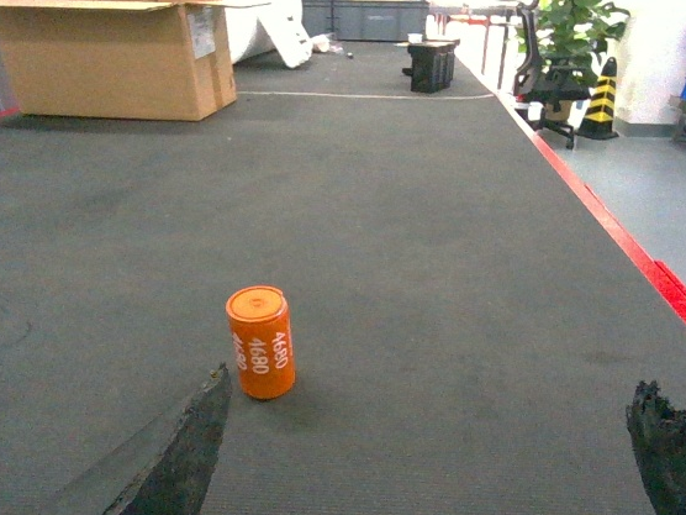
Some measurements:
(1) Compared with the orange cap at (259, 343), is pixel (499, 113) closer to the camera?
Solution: nope
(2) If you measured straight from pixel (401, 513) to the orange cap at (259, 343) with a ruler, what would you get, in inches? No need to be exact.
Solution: 6in
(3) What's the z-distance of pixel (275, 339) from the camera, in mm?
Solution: 370mm
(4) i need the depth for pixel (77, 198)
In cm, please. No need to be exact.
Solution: 79cm
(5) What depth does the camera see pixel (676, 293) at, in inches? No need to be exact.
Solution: 21in
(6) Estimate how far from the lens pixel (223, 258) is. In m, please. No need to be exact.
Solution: 0.61m
